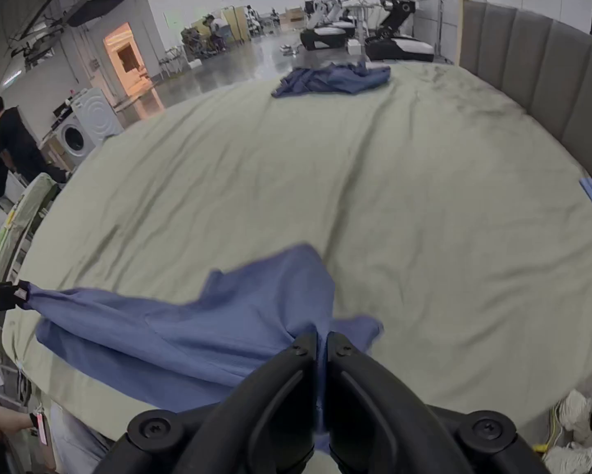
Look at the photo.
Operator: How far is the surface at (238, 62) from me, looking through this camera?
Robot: 138.4 in
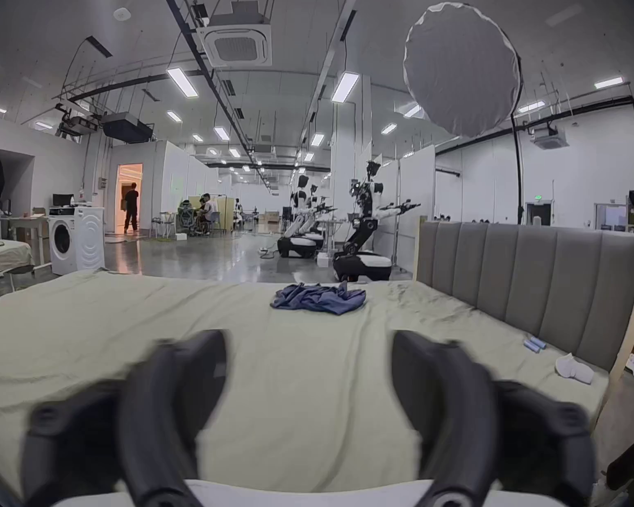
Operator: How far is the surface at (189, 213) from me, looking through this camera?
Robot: 242.9 in
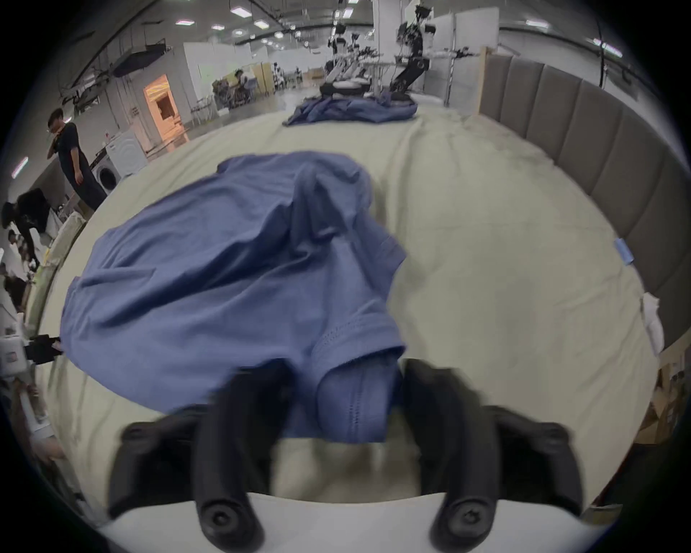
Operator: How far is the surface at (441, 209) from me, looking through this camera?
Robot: 7.6 in
